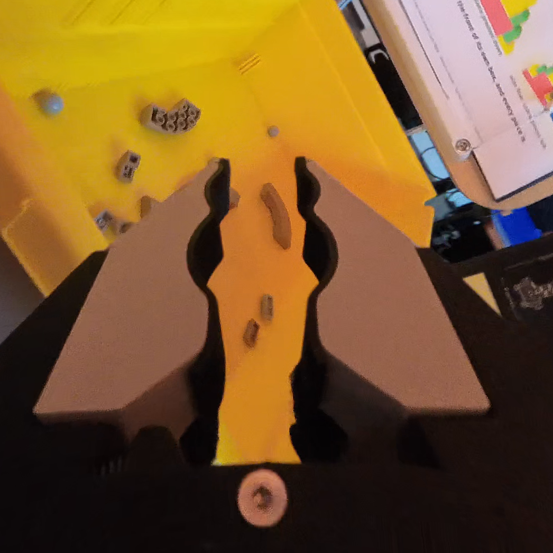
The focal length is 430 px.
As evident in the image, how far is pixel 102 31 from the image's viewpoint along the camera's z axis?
0.583ft

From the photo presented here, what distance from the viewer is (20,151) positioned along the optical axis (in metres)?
0.135

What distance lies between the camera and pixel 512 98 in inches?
13.21

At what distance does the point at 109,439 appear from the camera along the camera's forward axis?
0.066 metres

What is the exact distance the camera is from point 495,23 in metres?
0.318

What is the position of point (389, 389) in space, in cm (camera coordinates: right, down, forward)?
(1.8, 1.6, 7.0)

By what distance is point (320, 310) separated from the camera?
0.082 m

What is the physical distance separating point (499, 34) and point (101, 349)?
387 millimetres

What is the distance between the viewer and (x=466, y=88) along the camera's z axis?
333 millimetres

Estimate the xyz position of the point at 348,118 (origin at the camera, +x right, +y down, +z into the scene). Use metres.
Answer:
(0.064, -0.143, 0.359)

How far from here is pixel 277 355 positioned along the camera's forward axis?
29.0 centimetres

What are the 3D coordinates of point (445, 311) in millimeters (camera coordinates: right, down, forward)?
(32, 5, 82)

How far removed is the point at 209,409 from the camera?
0.083 metres
